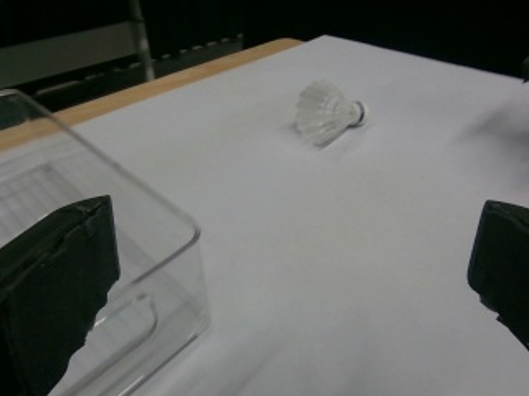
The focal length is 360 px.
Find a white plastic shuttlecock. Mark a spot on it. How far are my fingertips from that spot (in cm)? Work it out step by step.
Where the fingertips would meet: pixel (290, 222), depth: about 11.4 cm
White plastic shuttlecock: pixel (328, 113), depth: about 38.2 cm
Forward = object depth - fingertip depth = 38.2 - 11.4 = 26.8 cm
Right of the fingertips: about 6.3 cm
Down from the fingertips: about -9.8 cm
Total distance = sqrt(forward^2 + right^2 + down^2) = sqrt(26.8^2 + 6.3^2 + (-9.8)^2) = 29.2 cm
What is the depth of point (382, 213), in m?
0.29
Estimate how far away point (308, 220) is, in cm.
28.8
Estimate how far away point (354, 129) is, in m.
0.40
